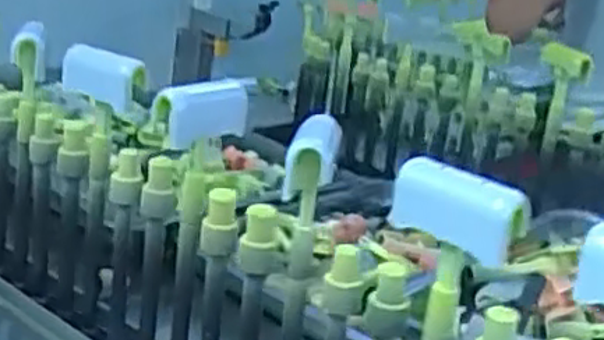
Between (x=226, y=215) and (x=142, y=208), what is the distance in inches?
3.45

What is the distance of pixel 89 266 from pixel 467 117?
66.6cm

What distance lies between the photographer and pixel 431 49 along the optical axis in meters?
1.295

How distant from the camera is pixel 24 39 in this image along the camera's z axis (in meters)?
0.709

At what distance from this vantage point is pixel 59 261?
2.780 ft

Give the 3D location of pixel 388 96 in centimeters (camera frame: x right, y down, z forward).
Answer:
(13.5, -11.4, 140.4)

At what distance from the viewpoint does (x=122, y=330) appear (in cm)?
77.5

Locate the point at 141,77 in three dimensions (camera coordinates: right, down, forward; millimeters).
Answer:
(-120, -69, 674)

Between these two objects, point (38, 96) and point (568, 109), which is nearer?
point (38, 96)

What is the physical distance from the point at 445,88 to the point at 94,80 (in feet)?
2.162

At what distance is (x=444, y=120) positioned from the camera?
1324mm

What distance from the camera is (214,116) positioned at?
2.062 ft

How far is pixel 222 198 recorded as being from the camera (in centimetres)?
62.3

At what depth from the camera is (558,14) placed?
1.590m

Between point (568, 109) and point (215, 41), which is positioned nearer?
point (568, 109)

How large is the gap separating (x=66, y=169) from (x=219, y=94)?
19.6cm

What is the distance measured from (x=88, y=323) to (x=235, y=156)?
445 mm

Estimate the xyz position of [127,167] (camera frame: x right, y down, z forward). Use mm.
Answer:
(-135, -2, 699)

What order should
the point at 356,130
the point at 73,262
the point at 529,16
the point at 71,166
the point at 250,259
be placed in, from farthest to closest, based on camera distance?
the point at 356,130 → the point at 529,16 → the point at 73,262 → the point at 71,166 → the point at 250,259

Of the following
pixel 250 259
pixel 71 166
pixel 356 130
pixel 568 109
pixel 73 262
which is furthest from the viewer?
pixel 356 130

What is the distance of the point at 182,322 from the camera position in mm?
813

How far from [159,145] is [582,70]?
587 mm

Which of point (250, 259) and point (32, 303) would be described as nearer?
point (250, 259)
